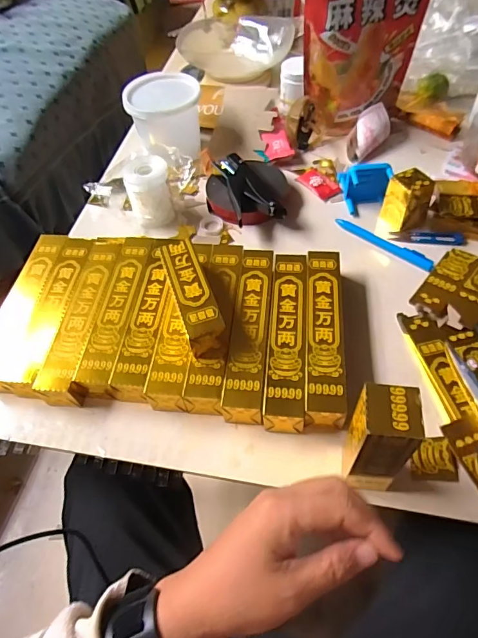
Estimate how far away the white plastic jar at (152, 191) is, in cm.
67.4
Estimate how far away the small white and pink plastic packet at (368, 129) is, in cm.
76.2
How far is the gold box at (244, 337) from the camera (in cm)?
53.8
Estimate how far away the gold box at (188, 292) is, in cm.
52.1
